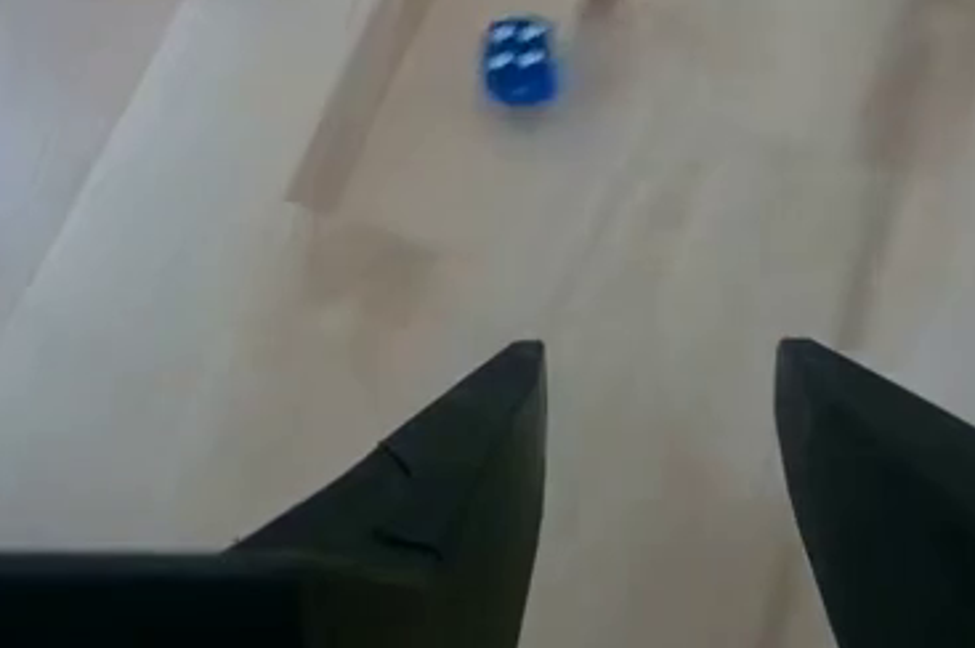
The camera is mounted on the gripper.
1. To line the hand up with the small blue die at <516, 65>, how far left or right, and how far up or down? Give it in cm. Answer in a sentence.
Shift it 2.4 centimetres to the left and 2.6 centimetres up.
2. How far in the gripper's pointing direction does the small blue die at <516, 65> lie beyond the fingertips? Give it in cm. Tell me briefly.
Something like 7.7 centimetres.
